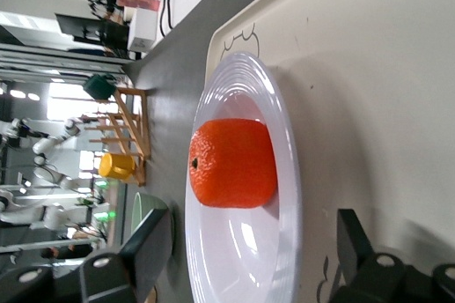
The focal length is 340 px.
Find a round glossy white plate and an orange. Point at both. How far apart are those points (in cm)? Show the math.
Round glossy white plate: at (243, 251), depth ≈ 28.9 cm
Orange: at (233, 174), depth ≈ 22.2 cm
Difference across the image ≈ 7.9 cm
Depth difference = 28.9 − 22.2 = 6.7 cm
Total distance = √(difference across the image² + depth difference²) = √(7.9² + 6.7²) = 10.4 cm
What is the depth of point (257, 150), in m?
0.230
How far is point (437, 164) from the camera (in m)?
0.139
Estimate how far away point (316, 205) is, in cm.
21.2
